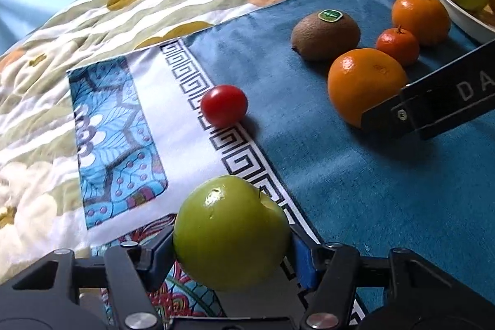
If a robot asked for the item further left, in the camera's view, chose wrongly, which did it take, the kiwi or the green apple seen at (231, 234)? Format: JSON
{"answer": "the kiwi"}
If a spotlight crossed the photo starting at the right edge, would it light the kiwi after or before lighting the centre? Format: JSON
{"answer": "before"}
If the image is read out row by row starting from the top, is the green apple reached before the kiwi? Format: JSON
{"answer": "no"}
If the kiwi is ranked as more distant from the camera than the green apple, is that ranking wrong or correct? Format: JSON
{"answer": "correct"}
